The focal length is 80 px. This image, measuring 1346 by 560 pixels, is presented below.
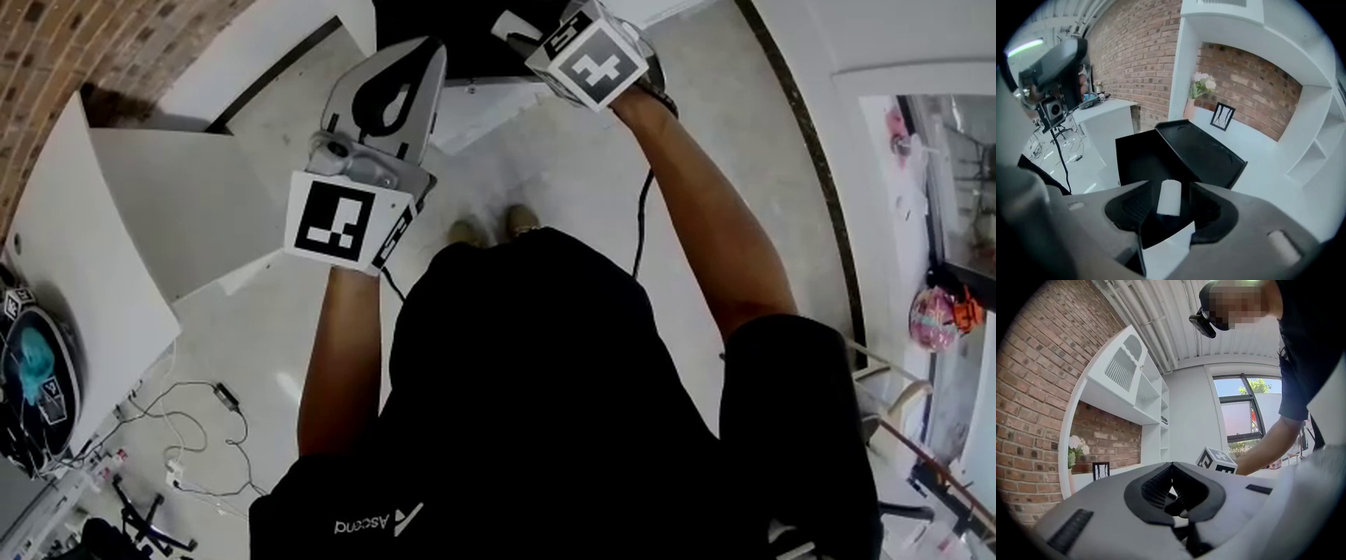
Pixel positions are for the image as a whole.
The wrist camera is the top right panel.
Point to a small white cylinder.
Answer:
[1170,198]

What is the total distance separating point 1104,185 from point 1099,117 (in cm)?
64.1

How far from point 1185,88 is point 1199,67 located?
24.7 centimetres

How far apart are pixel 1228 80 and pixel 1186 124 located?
476mm

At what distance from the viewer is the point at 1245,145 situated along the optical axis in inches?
18.08

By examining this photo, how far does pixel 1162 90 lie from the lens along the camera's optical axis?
26.65 inches

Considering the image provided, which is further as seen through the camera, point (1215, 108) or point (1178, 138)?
point (1215, 108)

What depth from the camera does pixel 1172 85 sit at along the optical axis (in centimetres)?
32.6

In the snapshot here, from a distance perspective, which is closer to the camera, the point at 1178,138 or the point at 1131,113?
the point at 1178,138

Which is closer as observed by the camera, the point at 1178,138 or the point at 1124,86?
the point at 1178,138

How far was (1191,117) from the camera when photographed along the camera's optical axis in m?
0.563

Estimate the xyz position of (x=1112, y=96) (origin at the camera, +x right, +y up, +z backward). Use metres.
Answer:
(-0.938, 0.696, -1.052)

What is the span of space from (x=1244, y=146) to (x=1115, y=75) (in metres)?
1.604

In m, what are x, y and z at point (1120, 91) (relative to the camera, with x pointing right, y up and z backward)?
(-0.716, 0.671, -0.926)

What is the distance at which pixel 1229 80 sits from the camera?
0.406m

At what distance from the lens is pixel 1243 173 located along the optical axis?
53.0 centimetres

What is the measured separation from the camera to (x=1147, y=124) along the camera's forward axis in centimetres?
96.3

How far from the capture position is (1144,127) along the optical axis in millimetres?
1024
